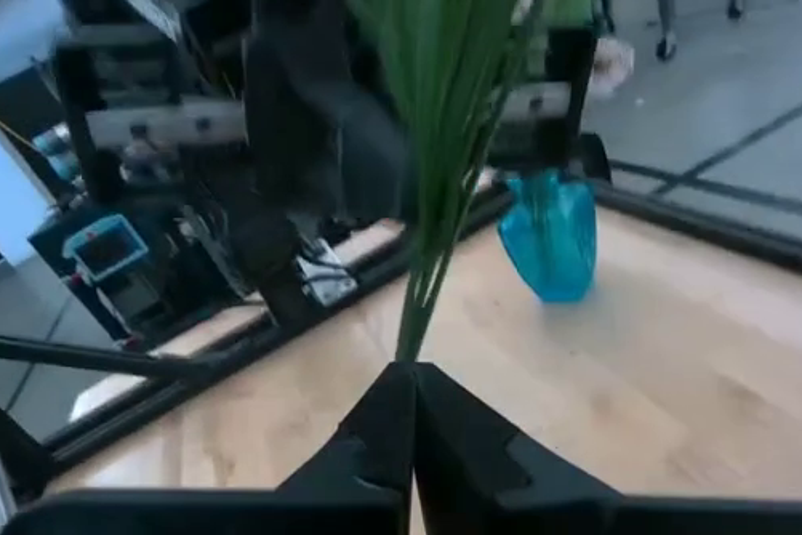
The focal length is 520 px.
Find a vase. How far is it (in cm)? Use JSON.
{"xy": [546, 226], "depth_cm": 44.7}
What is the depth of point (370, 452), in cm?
6.6
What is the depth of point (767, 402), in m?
0.326
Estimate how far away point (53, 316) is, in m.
3.684
